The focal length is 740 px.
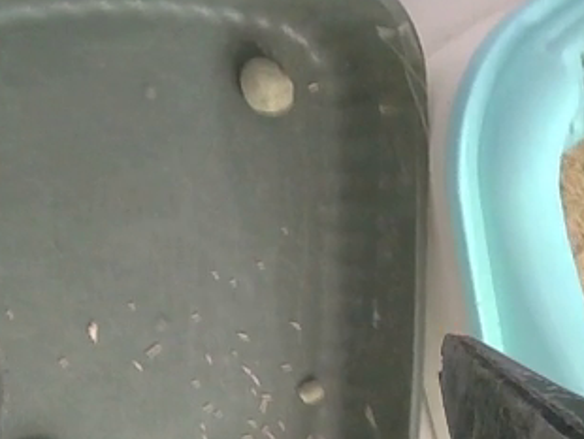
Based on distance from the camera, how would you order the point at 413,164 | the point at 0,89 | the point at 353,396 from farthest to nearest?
the point at 353,396
the point at 413,164
the point at 0,89

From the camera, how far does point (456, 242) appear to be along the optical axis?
372 millimetres

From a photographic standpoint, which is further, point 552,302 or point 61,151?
point 552,302

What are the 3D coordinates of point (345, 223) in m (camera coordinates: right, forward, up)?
(0.030, 0.428, -0.003)

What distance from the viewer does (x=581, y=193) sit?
1.784 feet

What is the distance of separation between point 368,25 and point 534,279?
15.1 centimetres

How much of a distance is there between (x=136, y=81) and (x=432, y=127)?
152mm

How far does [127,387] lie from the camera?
0.370 metres

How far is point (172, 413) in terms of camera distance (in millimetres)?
387

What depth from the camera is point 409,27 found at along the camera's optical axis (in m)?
0.373

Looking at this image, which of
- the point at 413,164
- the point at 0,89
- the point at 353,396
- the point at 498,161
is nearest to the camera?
the point at 0,89

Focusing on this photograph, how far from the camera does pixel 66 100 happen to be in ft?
1.105

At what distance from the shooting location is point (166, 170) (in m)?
0.370

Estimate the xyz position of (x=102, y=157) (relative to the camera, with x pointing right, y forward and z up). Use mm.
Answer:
(-92, 350, 30)

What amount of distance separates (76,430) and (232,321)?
102 millimetres

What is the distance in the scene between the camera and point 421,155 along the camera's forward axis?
387mm

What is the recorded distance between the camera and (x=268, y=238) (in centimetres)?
41.0

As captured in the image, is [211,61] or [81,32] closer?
[81,32]

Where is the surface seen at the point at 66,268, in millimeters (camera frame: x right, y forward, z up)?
(-109, 345, -24)

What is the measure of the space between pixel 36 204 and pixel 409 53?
0.647 feet

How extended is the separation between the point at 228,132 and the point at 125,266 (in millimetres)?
89

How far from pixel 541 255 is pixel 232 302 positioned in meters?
0.160

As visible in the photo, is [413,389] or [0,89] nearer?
[0,89]
